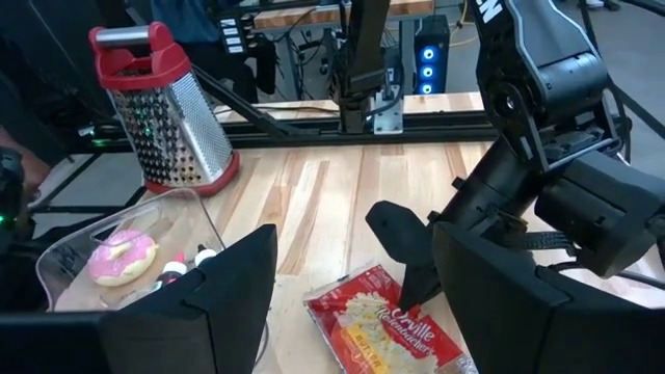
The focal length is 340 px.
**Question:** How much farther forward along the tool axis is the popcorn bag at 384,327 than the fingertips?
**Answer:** The approach depth from the fingertips to the popcorn bag at 384,327 is about 179 mm.

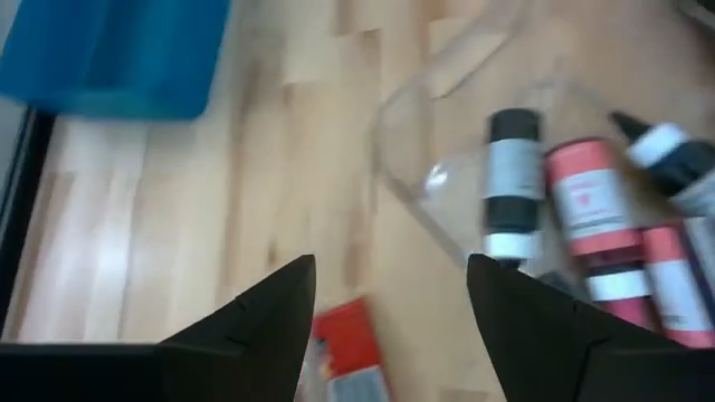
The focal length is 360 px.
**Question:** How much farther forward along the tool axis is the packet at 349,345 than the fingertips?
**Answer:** The approach depth from the fingertips to the packet at 349,345 is about 103 mm.

